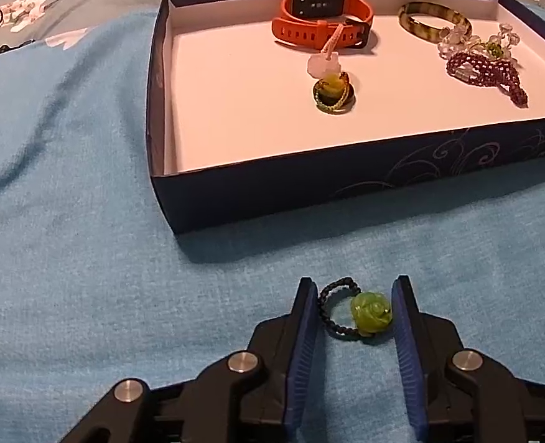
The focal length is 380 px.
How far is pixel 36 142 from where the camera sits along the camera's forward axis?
0.178 metres

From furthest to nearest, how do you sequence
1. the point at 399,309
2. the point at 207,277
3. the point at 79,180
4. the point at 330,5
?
the point at 330,5 > the point at 79,180 > the point at 207,277 > the point at 399,309

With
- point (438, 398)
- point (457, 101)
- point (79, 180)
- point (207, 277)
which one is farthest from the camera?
point (457, 101)

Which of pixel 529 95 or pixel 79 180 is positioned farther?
pixel 529 95

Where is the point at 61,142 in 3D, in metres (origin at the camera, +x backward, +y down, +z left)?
(-0.182, -0.039, 0.116)

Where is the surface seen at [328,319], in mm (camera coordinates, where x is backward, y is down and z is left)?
(-125, 33, -18)

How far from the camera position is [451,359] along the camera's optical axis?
0.250ft

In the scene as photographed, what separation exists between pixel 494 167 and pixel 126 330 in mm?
181

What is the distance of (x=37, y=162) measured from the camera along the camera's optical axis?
173mm

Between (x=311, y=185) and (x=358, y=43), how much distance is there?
139 millimetres

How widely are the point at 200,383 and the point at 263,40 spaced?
8.79 inches

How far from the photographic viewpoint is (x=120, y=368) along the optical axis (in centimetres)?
11.7

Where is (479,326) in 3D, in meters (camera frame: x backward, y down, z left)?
(-0.122, 0.040, -0.073)

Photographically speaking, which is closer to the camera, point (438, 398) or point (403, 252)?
point (438, 398)

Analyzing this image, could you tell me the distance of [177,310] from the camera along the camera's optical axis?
0.131 metres

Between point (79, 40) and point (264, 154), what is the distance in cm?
19.2

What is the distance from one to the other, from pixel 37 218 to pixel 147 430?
0.410 ft

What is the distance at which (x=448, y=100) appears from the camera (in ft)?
0.656

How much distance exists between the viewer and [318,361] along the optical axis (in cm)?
11.8

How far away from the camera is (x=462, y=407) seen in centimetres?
6.6

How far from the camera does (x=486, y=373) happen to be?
0.224 feet

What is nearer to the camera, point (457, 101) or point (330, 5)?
point (457, 101)

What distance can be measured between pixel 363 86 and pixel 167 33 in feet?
0.430
